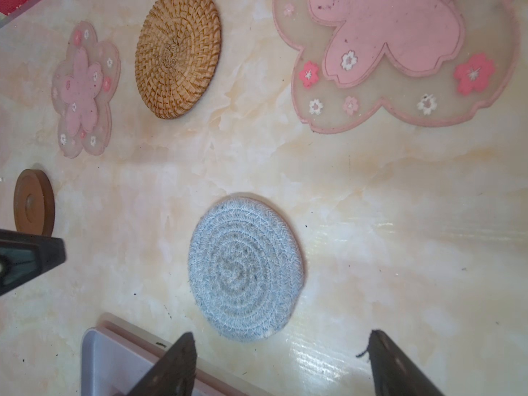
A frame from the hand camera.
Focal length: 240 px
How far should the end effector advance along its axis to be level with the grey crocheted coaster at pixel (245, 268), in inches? ~3 inches
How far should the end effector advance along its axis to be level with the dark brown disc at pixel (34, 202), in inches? ~10 inches
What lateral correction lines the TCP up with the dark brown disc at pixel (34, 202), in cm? 36 centimeters left
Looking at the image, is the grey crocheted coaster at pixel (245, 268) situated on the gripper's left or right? Left
